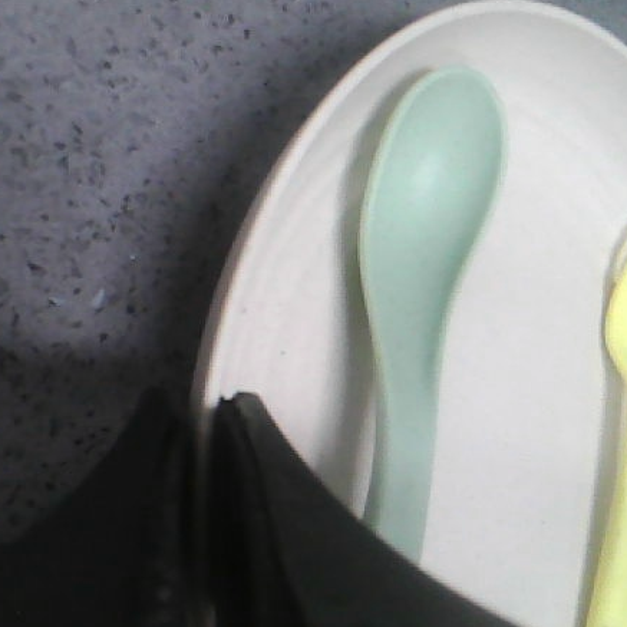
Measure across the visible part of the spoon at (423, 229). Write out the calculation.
Physical size: about 9.8 cm
Opposite edges: (373, 464), (458, 67)
Size in pixels = sqrt((458 - 373)^2 + (464 - 67)^2) = 406 px
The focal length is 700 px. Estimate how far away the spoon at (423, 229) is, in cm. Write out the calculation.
Depth = focal length * physical size / size in pixels = 700 * 9.8 / 406 = 16.9 cm
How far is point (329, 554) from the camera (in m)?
0.073
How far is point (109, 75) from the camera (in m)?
0.147
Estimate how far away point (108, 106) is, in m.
0.146
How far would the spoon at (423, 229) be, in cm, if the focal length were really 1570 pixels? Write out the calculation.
Depth = focal length * physical size / size in pixels = 1570 * 9.8 / 406 = 37.9 cm
